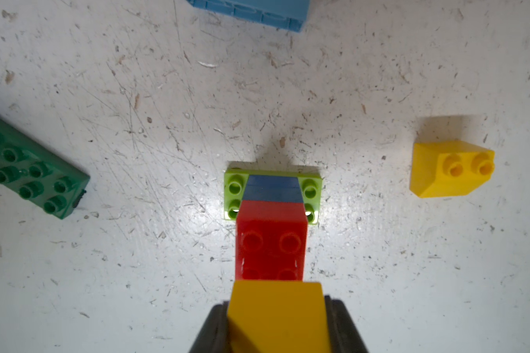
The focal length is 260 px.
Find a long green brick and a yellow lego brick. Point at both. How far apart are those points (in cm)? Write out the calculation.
Long green brick: at (7, 156), depth ≈ 16.3 cm
Yellow lego brick: at (452, 165), depth ≈ 14.8 cm
Gap across the image ≈ 26.7 cm
Depth gap = 16.3 - 14.8 = 1.5 cm
Distance = sqrt(gap across the image^2 + depth gap^2) = sqrt(26.7^2 + 1.5^2) = 26.7 cm
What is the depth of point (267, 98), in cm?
16.8
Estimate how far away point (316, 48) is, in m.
0.16
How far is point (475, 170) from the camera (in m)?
0.15
